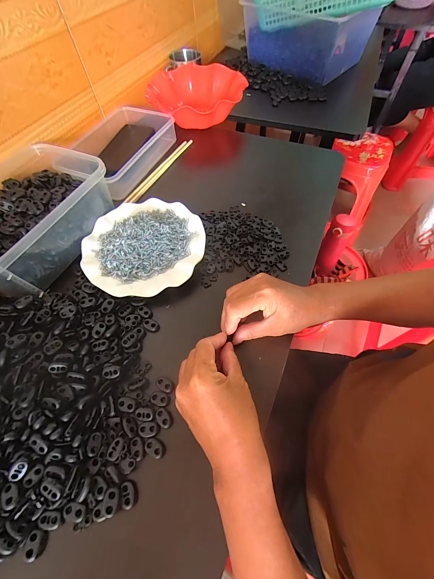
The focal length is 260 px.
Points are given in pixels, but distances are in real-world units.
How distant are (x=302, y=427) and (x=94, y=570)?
11.80 inches

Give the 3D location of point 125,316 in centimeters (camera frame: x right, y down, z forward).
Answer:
(-12.4, 3.5, 35.3)

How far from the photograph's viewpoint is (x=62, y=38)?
0.432m

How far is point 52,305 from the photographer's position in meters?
0.348

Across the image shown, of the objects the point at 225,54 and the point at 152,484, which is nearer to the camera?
the point at 152,484

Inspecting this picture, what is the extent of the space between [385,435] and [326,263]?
620 mm

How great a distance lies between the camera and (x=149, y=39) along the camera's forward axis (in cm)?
60.6

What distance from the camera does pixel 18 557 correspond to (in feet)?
0.797

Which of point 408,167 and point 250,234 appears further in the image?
point 408,167

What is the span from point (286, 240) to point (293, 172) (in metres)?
0.186

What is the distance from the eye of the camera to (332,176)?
1.578 ft

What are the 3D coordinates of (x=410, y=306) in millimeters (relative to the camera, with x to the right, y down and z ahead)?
(237, 19, 309)

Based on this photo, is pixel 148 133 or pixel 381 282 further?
pixel 148 133

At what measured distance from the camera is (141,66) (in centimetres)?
60.2

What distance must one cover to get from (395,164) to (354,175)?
0.639 meters

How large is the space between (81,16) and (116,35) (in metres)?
0.087

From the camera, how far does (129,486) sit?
0.853ft

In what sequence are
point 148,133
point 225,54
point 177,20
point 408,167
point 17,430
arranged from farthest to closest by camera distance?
point 408,167, point 225,54, point 177,20, point 148,133, point 17,430

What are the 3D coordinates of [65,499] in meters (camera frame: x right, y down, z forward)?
(-0.141, 0.194, 0.250)

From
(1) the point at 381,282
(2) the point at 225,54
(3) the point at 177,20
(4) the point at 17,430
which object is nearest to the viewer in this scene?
(4) the point at 17,430

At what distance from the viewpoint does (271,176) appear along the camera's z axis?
0.509 m

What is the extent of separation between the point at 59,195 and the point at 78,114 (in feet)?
0.720

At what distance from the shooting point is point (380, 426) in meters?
0.274
